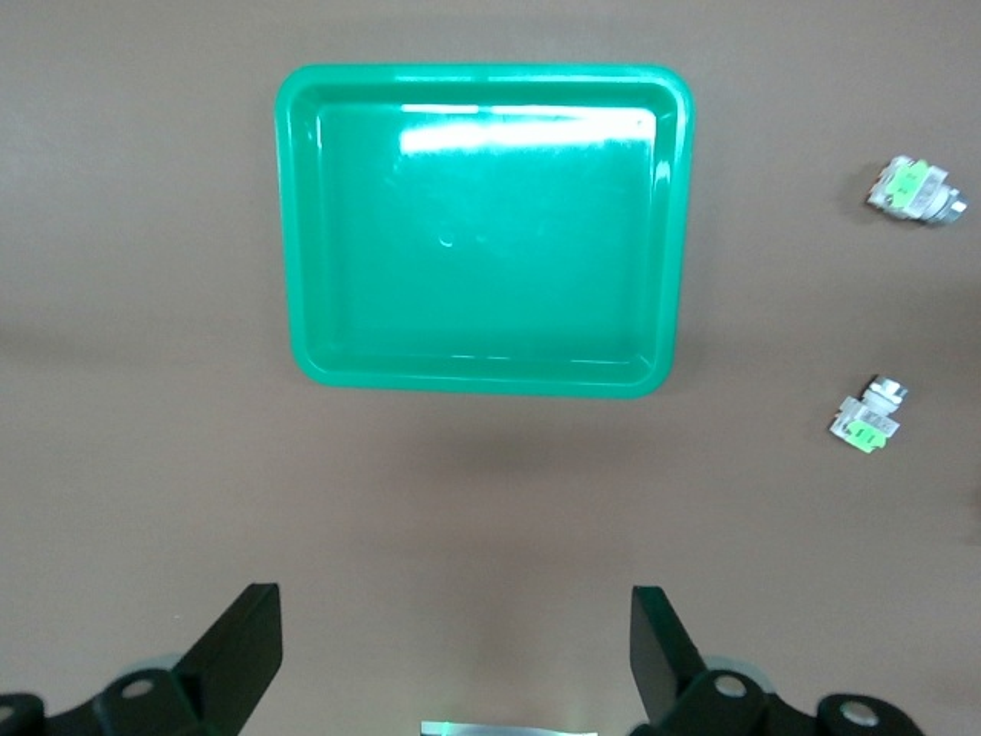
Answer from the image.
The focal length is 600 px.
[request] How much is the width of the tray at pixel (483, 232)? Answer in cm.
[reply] 32.7 cm, roughly.
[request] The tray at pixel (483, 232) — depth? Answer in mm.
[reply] That's 510 mm.
